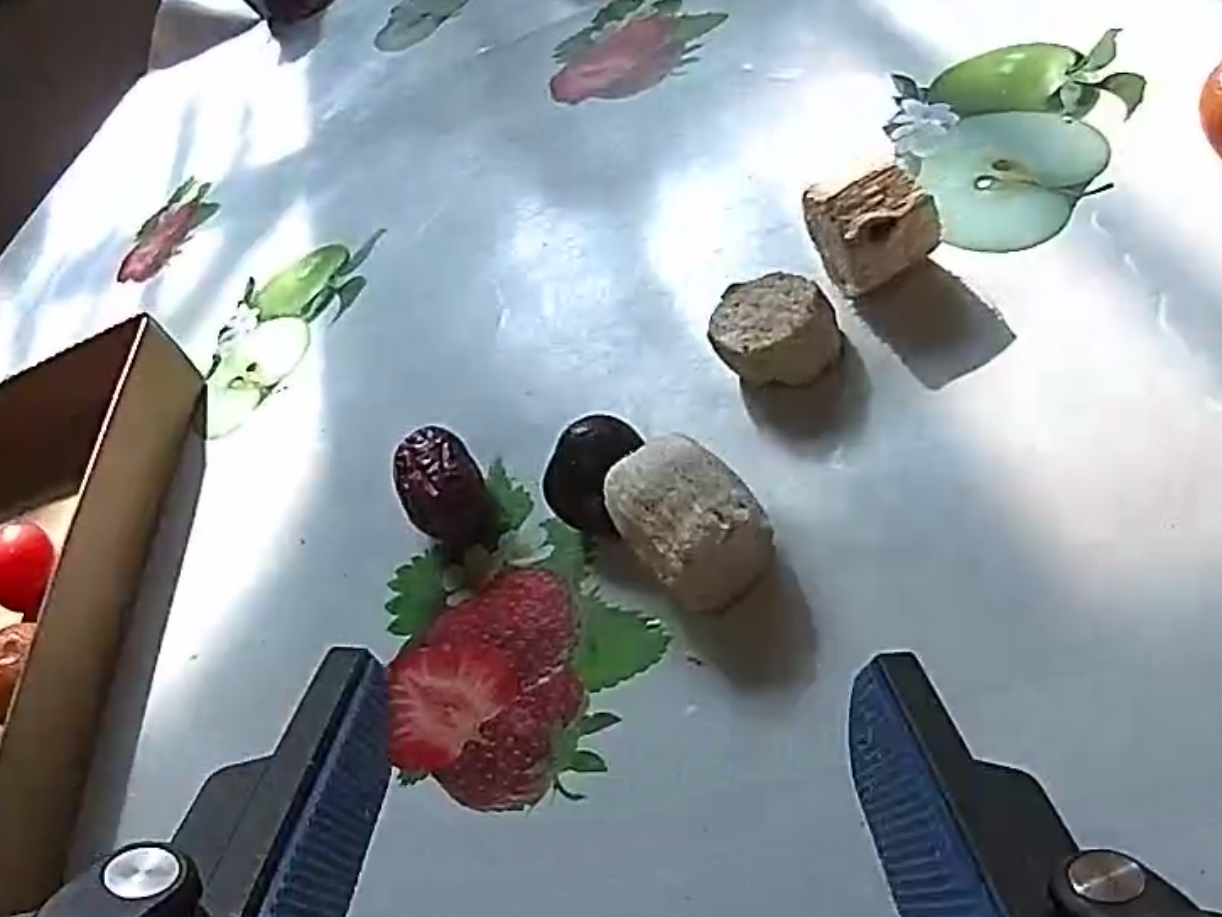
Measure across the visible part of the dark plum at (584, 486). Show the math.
Real span ~ 2.7 cm
Opposite edges: (573, 529), (604, 413)
Span in pixels = sqrt((604 - 573)**2 + (529 - 413)**2) = 120 px
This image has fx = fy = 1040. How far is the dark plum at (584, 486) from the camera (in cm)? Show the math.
Depth = focal length * real span / span in pixels = 1040 * 2.7 / 120 = 23.4 cm
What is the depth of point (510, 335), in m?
0.306
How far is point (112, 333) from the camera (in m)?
0.360
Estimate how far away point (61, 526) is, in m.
0.359
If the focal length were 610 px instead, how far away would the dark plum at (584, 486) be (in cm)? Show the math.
Depth = focal length * real span / span in pixels = 610 * 2.7 / 120 = 13.7 cm
